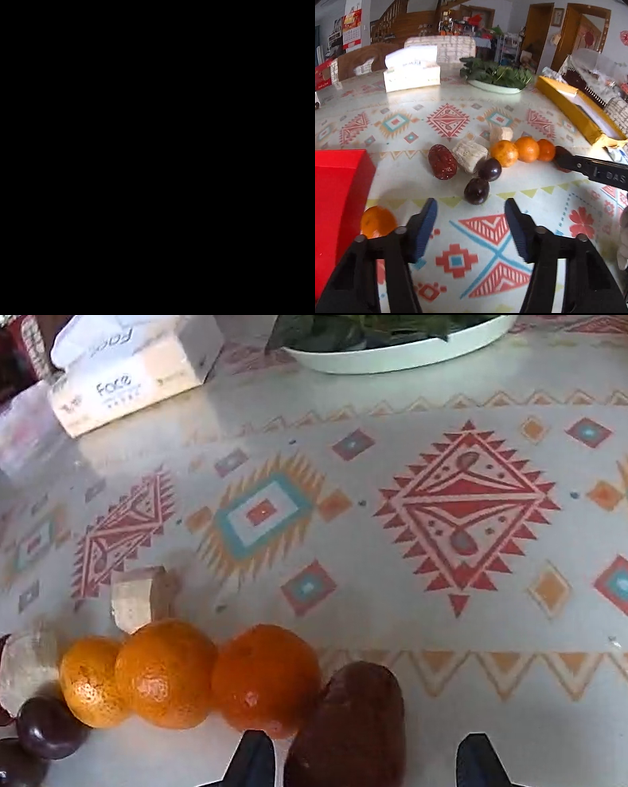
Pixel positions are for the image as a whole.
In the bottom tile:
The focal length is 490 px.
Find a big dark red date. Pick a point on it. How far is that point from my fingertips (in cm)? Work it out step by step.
Where the fingertips would meet: at (365, 751), depth: about 12.9 cm
Big dark red date: at (346, 757), depth: about 11.1 cm
Forward = object depth - fingertip depth = 11.1 - 12.9 = -1.8 cm
Right of the fingertips: about -0.5 cm
Down from the fingertips: about -0.4 cm
Total distance = sqrt(forward^2 + right^2 + down^2) = sqrt((-1.8)^2 + (-0.5)^2 + (-0.4)^2) = 1.9 cm
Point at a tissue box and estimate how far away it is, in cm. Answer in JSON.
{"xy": [132, 369], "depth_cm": 31.4}
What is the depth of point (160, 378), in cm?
32.3
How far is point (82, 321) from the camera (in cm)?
30.6
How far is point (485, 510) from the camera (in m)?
0.183
